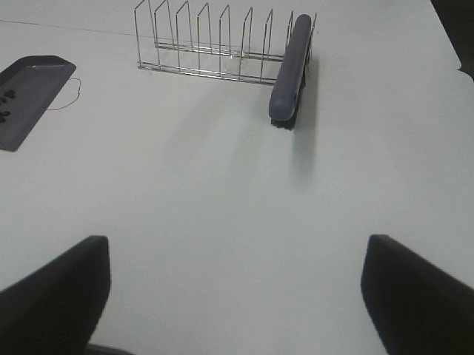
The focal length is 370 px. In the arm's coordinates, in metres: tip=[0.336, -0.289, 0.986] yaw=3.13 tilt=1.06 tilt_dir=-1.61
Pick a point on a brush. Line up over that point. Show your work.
Brush: at (290, 66)
Spot straight below the gripper: below the picture
Gap right in the picture ≈ 0.082 m
Gap up in the picture ≈ 0.338 m
Picture right, in the arm's axes = (cos(yaw), sin(yaw)) = (cos(3.13), sin(3.13)) = (-1.000, 0.012)
Picture up, in the arm's axes = (-sin(yaw), cos(yaw)) = (-0.012, -1.000)
Move = gap right × picture right + gap up × picture up = 0.082 × (-1.000, 0.012) + 0.338 × (-0.012, -1.000) = (-0.086, -0.337) m
Goal = tip + move = (0.336, -0.289) + (-0.086, -0.337) = (0.250, -0.626) m
Distance to move = √((-0.086)² + (-0.337)²) = 0.348 m
Lined up already (within 0.02 m)? 0.348 ≥ 0.02, so no
